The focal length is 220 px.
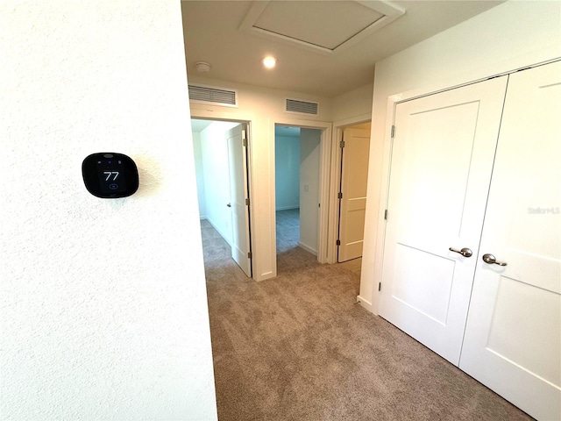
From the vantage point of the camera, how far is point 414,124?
1.70 meters

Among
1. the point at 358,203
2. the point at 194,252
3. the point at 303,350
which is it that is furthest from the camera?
the point at 358,203

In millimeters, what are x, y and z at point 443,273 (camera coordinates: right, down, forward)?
(1219, 470, 1672)

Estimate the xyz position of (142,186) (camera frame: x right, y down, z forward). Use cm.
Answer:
(-35, -6, 57)

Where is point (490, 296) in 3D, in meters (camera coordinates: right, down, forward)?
(1.36, 0.55, 1.44)

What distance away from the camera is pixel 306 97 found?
9.13 feet

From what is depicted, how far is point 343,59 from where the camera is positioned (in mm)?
1875

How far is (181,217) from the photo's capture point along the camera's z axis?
24.4 inches

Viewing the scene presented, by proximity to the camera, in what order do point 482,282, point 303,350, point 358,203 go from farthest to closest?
point 358,203
point 303,350
point 482,282

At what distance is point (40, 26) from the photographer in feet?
1.50

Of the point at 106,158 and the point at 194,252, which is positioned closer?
the point at 106,158

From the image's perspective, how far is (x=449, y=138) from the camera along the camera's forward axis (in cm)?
153

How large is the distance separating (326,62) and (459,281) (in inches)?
79.6

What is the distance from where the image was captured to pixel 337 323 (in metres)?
2.12

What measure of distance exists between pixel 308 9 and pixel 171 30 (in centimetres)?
111

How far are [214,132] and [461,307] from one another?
13.8ft

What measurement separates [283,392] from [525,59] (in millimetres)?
2422

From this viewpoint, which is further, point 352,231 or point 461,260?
point 352,231

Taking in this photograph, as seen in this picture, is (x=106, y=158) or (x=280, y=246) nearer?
(x=106, y=158)

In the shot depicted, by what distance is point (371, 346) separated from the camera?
1847mm

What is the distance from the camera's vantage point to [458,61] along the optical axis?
1.46 metres

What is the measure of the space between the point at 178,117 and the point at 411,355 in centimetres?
223

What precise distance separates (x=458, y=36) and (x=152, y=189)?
2012 millimetres
